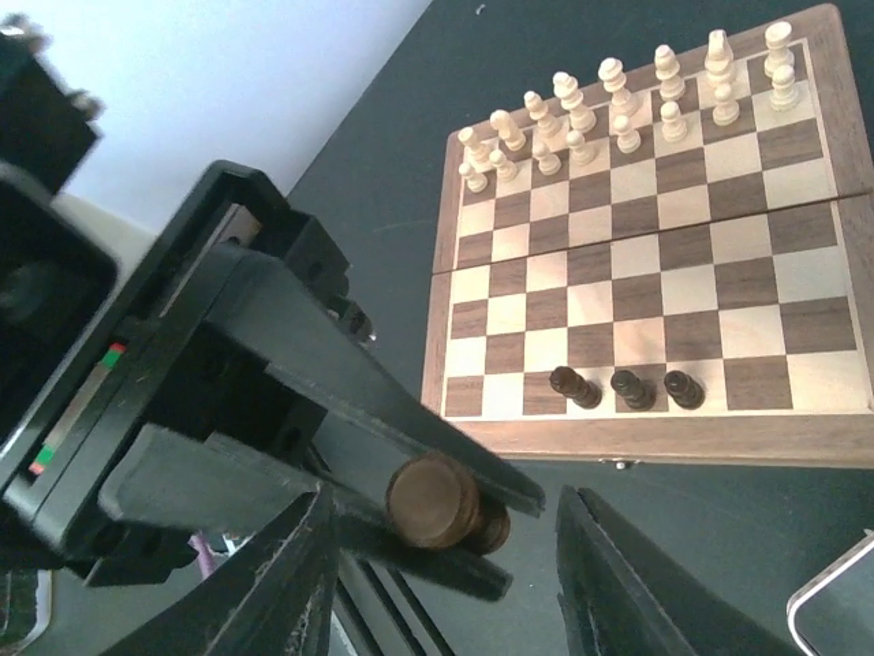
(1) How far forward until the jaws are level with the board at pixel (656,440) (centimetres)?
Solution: Approx. 18.0 cm.
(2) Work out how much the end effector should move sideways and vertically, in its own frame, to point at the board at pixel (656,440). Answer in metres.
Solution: 0.124 m right, then 0.121 m down.
